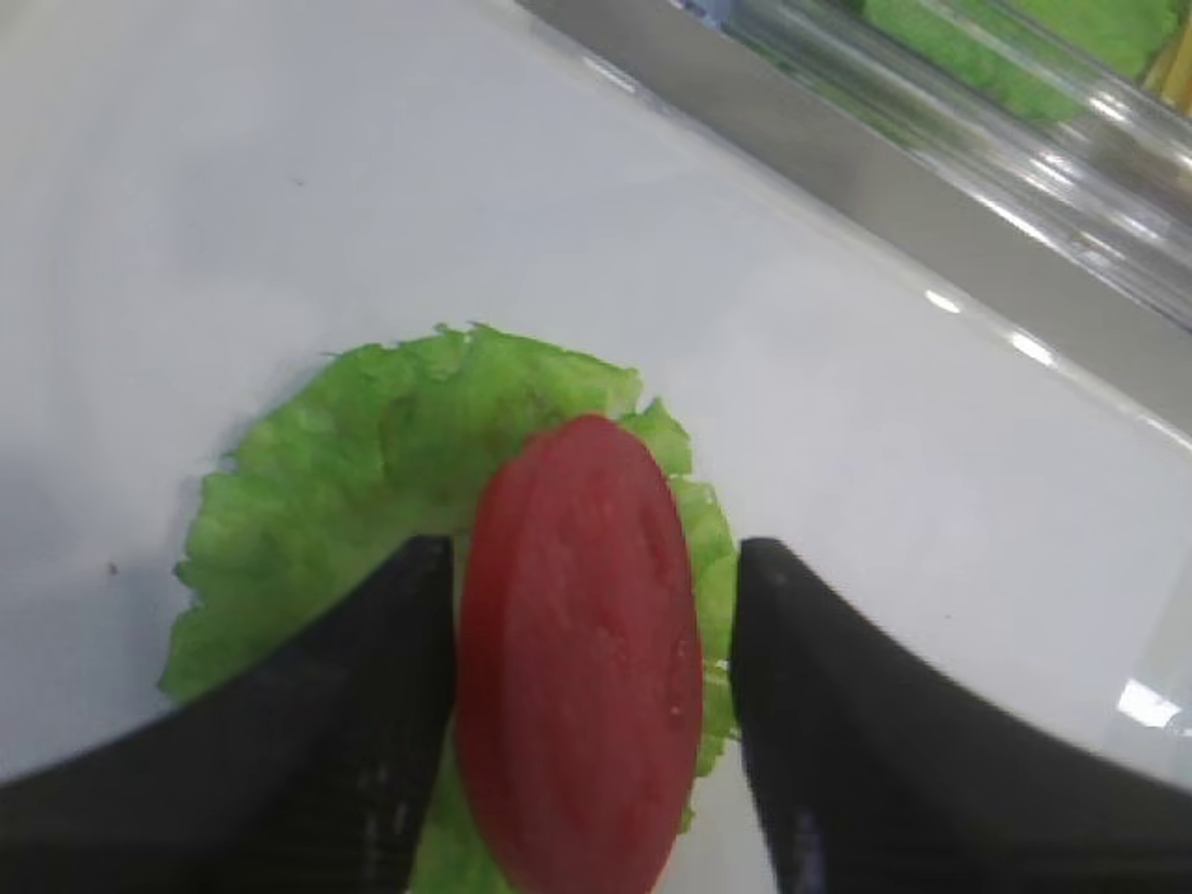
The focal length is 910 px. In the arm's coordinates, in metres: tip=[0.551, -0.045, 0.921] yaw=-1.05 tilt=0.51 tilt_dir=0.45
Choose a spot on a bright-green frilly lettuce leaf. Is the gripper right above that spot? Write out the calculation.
Bright-green frilly lettuce leaf: pixel (382, 455)
Spot straight below the gripper: (579, 577)
Error right in the image: about -0.041 m
Error up in the image: about 0.025 m
Image right, in the arm's axes = (cos(yaw), sin(yaw)) = (cos(-1.05), sin(-1.05)) = (0.498, -0.867)
Image up, in the arm's axes = (-sin(yaw), cos(yaw)) = (0.867, 0.498)
Move = error right * image right + error up * image up = -0.041 * (0.498, -0.867) + 0.025 * (0.867, 0.498) = (0.001, 0.048) m
New position = tip + move = (0.551, -0.045) + (0.001, 0.048) = (0.552, 0.003) m
Length of the move = sqrt(0.001^2 + 0.048^2) = 0.048 m
Lined up (within 0.02 m)? 0.048 >= 0.02, so no
